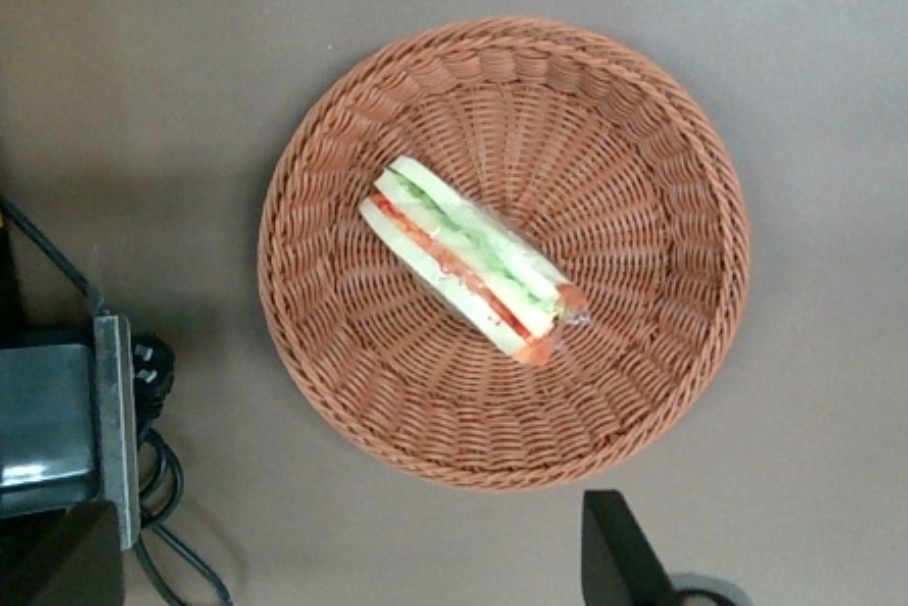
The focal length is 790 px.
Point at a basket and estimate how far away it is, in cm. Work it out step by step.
Position in the image: (627, 388)
Edge pixels: (266, 314), (741, 195)
Size in pixels = sqrt((741 - 266)^2 + (314 - 195)^2) = 490 px
Real size: about 29.2 cm
Distance from the camera = focal length * real size / size in pixels = 790 * 29.2 / 490 = 47.1 cm
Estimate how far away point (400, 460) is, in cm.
50.1
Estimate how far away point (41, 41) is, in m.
0.496
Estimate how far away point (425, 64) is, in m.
0.452
